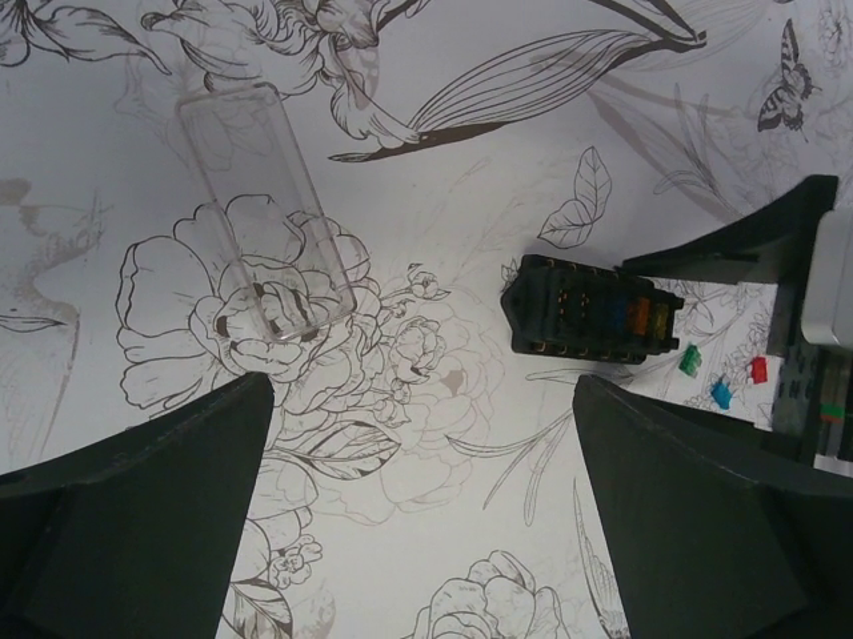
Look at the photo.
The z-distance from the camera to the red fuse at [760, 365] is three hundred eighty-one millimetres.
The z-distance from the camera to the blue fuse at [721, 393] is three hundred sixty-one millimetres.
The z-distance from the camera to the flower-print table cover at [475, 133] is two hundred fifty-nine millimetres.
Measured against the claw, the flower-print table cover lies right.
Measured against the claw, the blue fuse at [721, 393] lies right.
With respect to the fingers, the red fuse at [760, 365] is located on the right.
